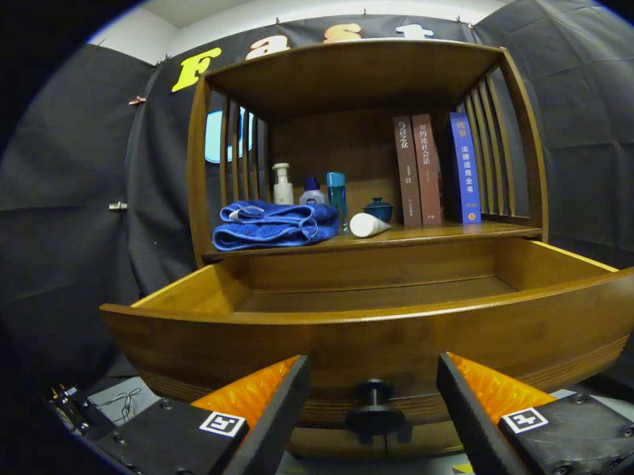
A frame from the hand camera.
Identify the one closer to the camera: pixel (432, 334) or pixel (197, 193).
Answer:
Pixel (432, 334) is nearer the lens.
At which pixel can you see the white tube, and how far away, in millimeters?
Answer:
(367, 225), 378 millimeters
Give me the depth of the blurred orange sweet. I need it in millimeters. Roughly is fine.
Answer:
I don't see any blurred orange sweet in this image.
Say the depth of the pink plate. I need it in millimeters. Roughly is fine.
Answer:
I can't answer that: there isn't a pink plate in the photo.
